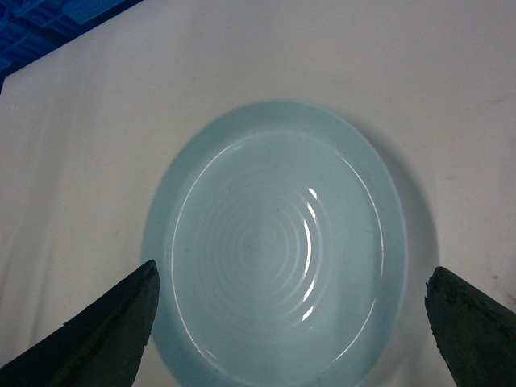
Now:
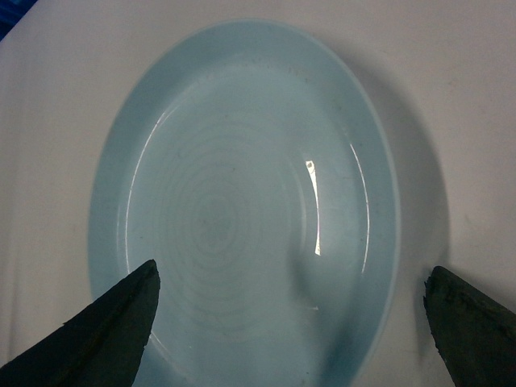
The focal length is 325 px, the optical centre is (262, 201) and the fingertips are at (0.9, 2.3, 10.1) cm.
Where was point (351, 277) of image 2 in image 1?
[364, 304]
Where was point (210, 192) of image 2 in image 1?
[256, 223]
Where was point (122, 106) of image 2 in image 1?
[186, 142]
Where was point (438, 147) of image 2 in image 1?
[436, 221]
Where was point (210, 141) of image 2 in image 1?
[260, 183]
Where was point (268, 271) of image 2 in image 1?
[298, 292]
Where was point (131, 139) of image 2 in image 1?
[189, 170]
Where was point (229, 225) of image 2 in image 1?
[269, 252]
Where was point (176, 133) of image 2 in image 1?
[229, 171]
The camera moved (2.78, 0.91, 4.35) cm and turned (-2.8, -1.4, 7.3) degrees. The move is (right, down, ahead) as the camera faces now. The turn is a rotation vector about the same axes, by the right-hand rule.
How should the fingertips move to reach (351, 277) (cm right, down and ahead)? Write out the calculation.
In image 1: (364, 304)
Lens distortion: small
With the camera's turn undone = (364, 304) rotated by (2.8, 1.4, -7.3) degrees = (383, 273)
Parallax in x = 383 - 351 = 32 px
Pixels from centre = 383 - 262 = 121 px
Depth = (focal length * move right - pixels from centre * move ahead) / parallax = (325 * 2.78 - 121 * 4.35) / 32 = (903.5 - 526.35) / 32 = 377.15 / 32 = 11.8 cm
Right of the camera = (x - centre x) * depth / focal length = (351 - 262) * 11.8 / 325 = 3.2 cm
Down from the camera = (y - centre y) * depth / focal length = (277 - 201) * 11.8 / 325 = 2.8 cm
Offset = (right, down, depth) - fingertips = (3.2, 2.8, 11.8) - (0.9, 2.3, 10.1) = (2.3, 0.5, 1.7) cm
Between the fingers? maybe
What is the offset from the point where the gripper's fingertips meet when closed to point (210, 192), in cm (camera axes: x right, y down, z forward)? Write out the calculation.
In image 1: (256, 223)
Lens distortion: small
With the camera's turn undone = (256, 223) rotated by (2.8, 1.4, -7.3) degrees = (266, 207)
Parallax in x = 266 - 210 = 56 px
Pixels from centre = 266 - 262 = 4 px
Depth = (focal length * move right - pixels from centre * move ahead) / parallax = (325 * 2.78 - 4 * 4.35) / 56 = (903.5 - 17.4) / 56 = 886.1 / 56 = 15.8 cm
Right of the camera = (x - centre x) * depth / focal length = (210 - 262) * 15.8 / 325 = -2.5 cm
Down from the camera = (y - centre y) * depth / focal length = (192 - 201) * 15.8 / 325 = -0.4 cm
Offset = (right, down, depth) - fingertips = (-2.5, -0.4, 15.8) - (0.9, 2.3, 10.1) = (-3.4, -2.7, 5.7) cm
Between the fingers? no
